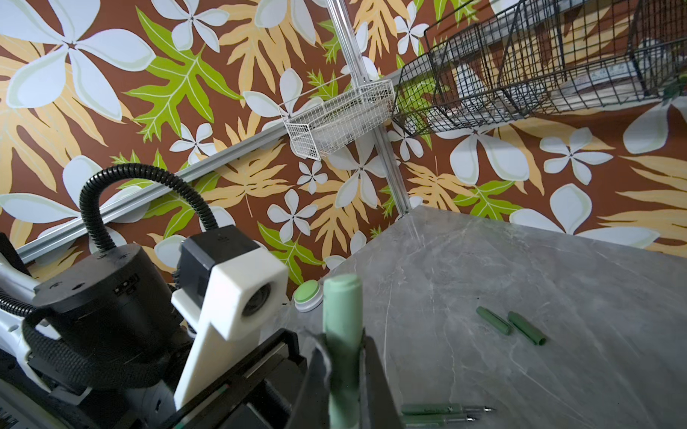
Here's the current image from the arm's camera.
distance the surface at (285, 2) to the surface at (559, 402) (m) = 0.910
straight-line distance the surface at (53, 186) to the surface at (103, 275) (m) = 0.570
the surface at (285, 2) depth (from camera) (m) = 0.657
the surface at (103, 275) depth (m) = 0.149
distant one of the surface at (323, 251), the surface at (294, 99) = surface at (323, 251)
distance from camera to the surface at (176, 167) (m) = 0.594
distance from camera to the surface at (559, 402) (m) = 0.312
